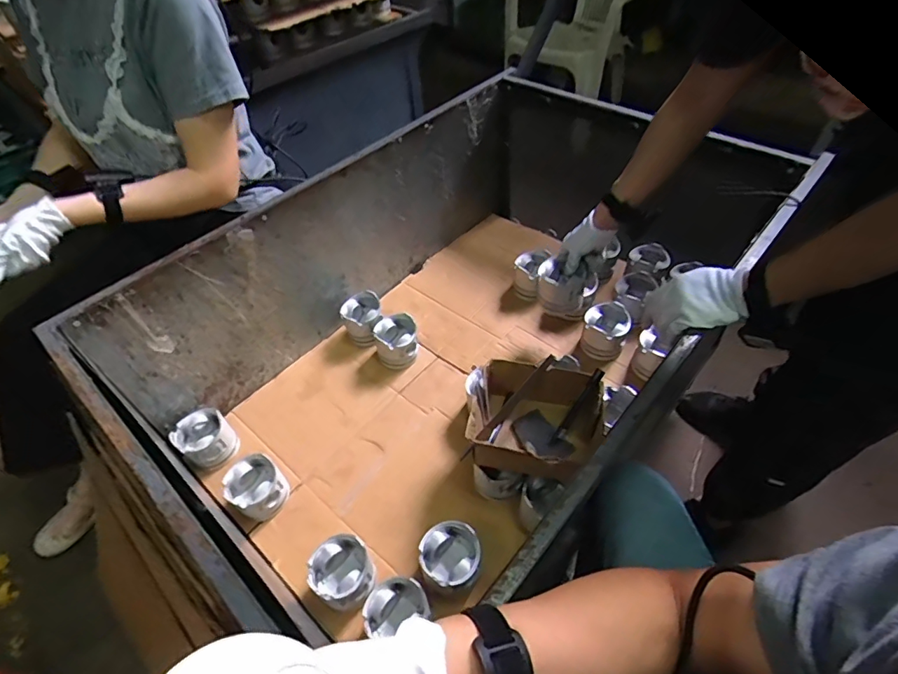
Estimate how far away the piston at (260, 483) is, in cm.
88.1
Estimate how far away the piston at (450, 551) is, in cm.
77.9
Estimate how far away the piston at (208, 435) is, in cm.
95.7
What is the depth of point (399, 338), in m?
1.054
